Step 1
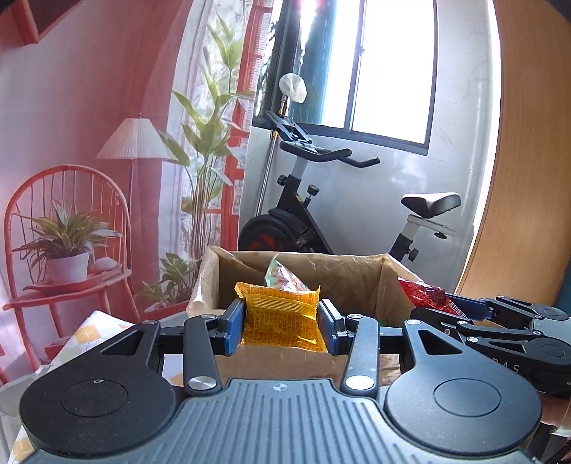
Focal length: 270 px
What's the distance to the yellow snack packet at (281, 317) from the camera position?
It's about 13.3 centimeters away.
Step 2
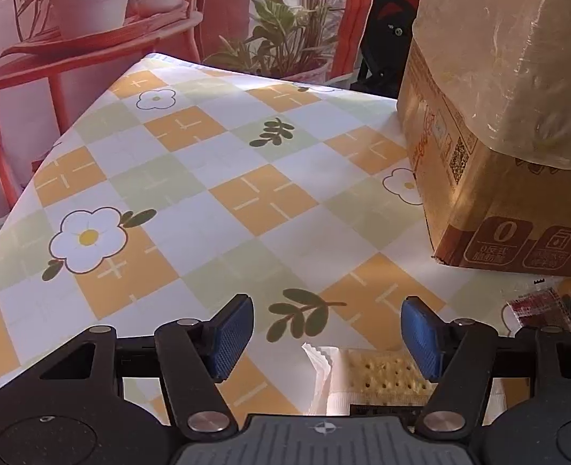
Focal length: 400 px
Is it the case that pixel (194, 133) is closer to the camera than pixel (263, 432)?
no
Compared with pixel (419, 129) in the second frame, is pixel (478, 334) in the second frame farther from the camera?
no
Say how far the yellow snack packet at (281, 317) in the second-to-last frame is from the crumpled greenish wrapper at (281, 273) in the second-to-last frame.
About 23.6 centimeters, straight-line.
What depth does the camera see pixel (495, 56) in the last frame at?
That's 16.0 centimeters.
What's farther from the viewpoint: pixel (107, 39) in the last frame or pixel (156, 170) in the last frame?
That's pixel (107, 39) in the last frame.
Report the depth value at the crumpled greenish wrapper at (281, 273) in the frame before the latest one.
Roughly 36.9 centimeters from the viewpoint.
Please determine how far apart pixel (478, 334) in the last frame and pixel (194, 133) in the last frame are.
Around 28.5 centimeters.
